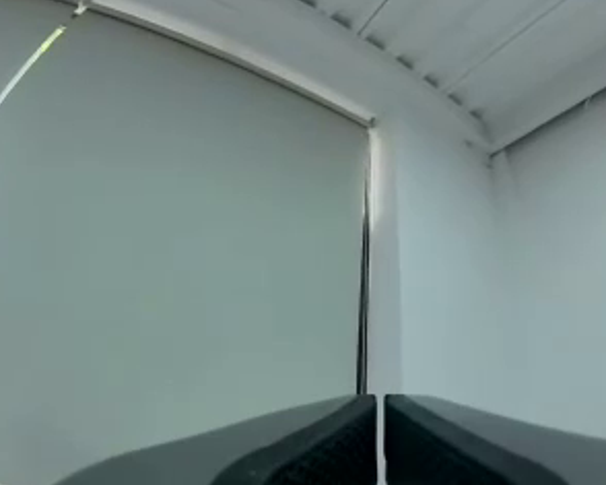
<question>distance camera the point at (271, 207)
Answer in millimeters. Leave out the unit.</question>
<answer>1395</answer>
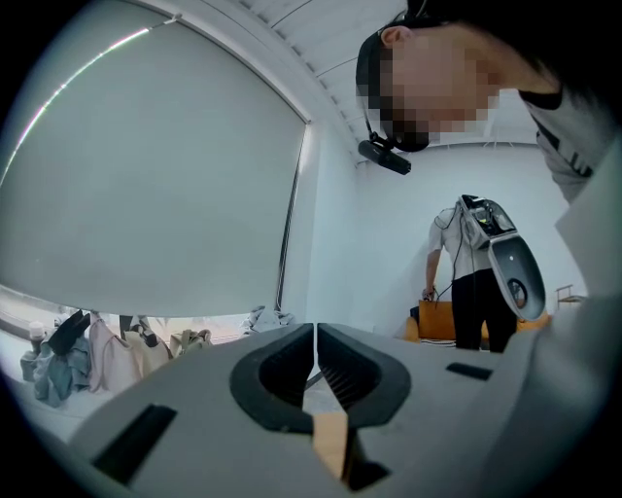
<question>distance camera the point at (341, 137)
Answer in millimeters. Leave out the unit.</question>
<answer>1662</answer>
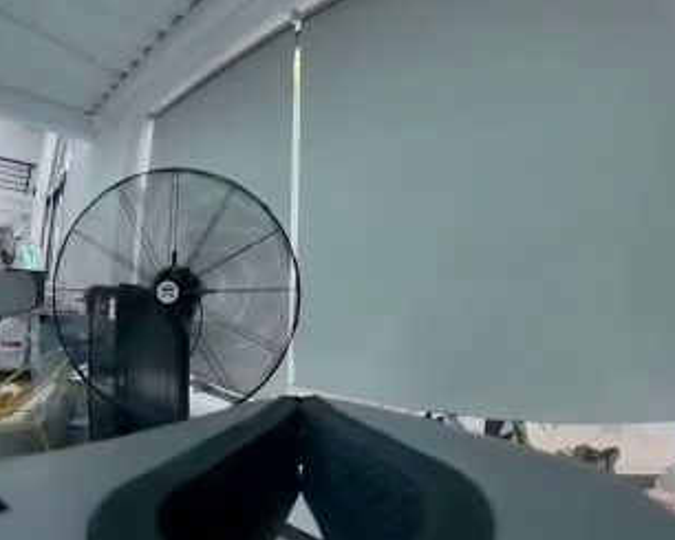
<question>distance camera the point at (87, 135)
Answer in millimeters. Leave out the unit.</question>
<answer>2974</answer>
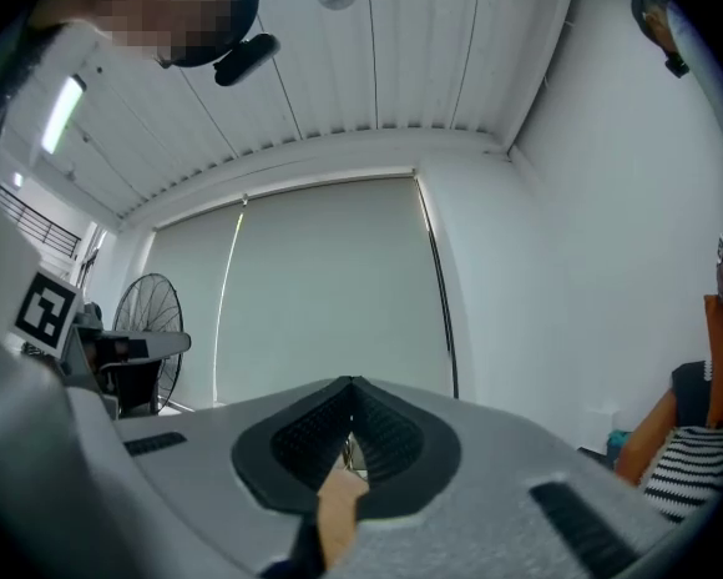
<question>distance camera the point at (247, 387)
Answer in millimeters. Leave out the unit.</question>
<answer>1151</answer>
